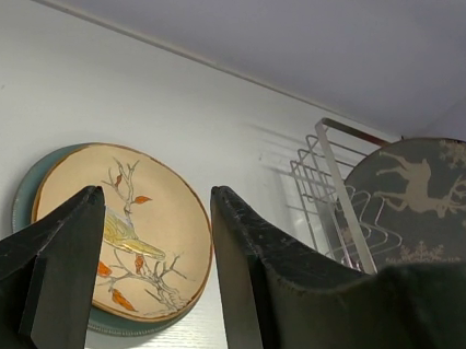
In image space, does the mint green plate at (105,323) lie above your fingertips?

No.

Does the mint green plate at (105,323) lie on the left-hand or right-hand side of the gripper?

Easy: left.

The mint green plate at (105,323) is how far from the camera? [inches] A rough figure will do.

15 inches from the camera.

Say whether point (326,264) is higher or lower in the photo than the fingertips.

Point (326,264) is lower in the photo.

